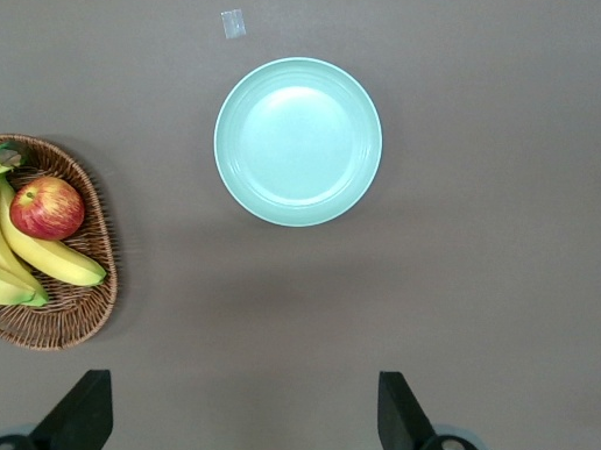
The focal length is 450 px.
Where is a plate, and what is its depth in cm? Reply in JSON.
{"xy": [298, 136], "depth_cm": 54.7}
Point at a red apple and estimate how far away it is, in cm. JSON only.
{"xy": [47, 208], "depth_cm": 50.5}
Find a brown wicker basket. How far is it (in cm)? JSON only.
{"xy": [78, 311], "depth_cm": 59.3}
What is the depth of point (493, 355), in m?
0.607
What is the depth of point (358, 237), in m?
0.577
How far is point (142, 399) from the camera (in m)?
0.629
